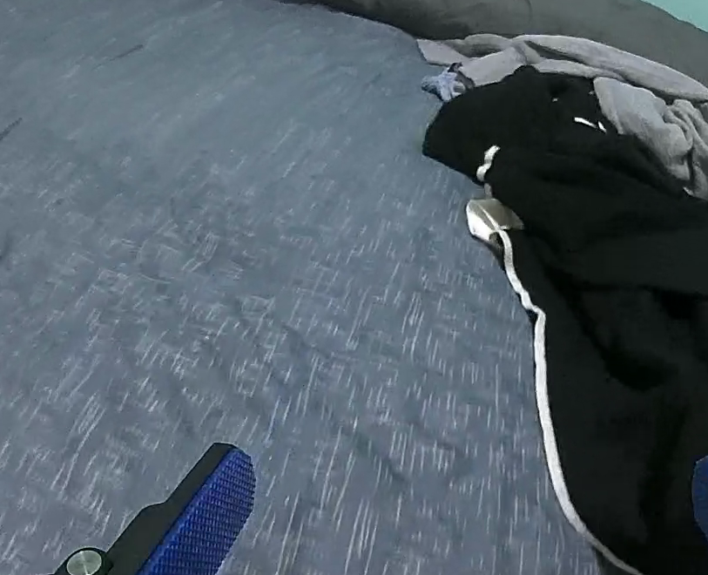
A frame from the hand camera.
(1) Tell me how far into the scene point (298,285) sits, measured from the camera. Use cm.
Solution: ~33.0 centimeters
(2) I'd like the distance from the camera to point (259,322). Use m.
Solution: ~0.299 meters
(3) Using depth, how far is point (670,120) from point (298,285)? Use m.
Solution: ~0.496 meters
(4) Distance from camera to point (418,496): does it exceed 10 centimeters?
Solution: yep
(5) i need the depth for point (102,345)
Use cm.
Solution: ~26.1 centimeters
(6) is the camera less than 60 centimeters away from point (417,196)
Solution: yep
